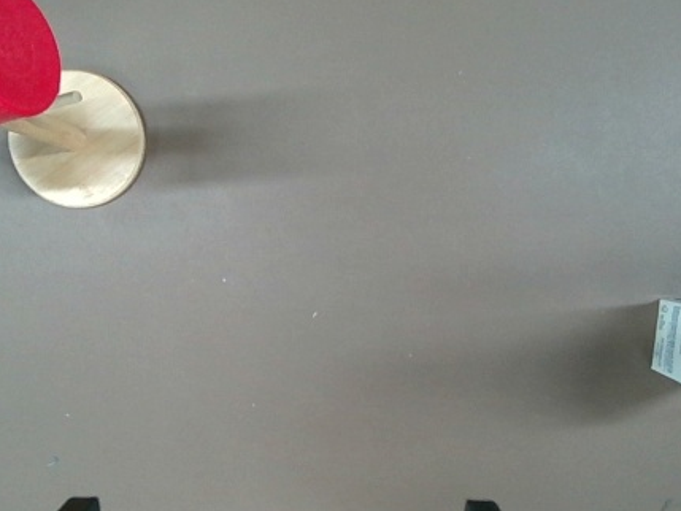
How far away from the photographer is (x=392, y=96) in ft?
1.939

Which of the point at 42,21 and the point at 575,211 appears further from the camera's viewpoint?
the point at 575,211

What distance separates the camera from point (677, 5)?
23.49 inches

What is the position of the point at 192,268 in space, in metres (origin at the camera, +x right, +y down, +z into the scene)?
(-0.143, 0.014, 0.592)

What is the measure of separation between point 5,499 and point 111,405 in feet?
0.496

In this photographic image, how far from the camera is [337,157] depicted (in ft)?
1.942

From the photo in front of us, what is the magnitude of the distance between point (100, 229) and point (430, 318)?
0.331 meters

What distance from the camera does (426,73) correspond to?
1.939 feet

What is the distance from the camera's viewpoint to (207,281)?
59.3 centimetres

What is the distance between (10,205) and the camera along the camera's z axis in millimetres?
583

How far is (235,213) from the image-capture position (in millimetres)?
591

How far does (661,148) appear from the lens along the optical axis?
60.2 centimetres

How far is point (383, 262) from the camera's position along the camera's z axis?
0.598m

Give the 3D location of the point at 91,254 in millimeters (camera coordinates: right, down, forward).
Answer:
(-241, -1, 588)

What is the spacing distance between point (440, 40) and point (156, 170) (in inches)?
11.51

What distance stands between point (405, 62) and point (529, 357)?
12.12 inches

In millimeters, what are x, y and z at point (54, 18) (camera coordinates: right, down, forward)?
(-265, -219, 577)

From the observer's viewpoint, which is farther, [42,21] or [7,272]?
[7,272]

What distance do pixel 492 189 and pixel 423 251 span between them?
0.088 meters

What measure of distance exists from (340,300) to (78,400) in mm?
279

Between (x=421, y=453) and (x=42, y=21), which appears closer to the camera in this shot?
(x=42, y=21)
